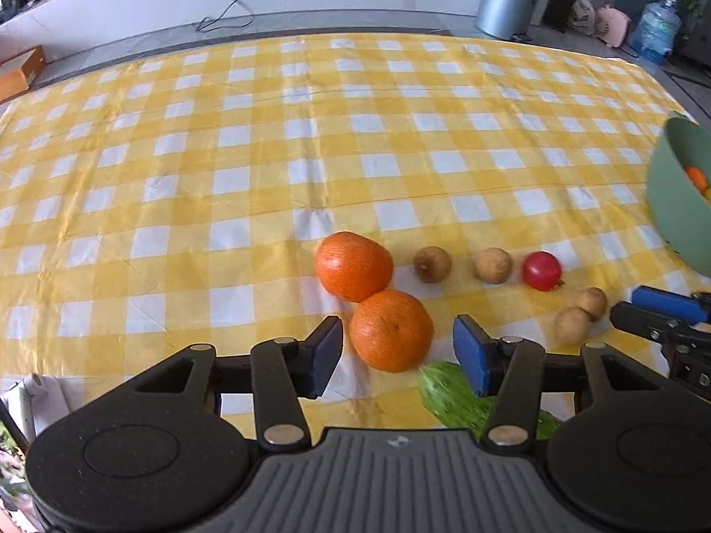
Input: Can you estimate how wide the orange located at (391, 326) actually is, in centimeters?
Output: about 5cm
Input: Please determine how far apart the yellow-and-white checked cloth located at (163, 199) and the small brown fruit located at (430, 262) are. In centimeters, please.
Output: about 22cm
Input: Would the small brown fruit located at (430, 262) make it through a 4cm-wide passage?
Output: yes
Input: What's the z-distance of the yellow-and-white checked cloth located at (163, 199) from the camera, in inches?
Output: about 11in
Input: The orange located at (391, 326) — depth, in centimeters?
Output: about 20cm
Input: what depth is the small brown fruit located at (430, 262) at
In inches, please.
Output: about 10in
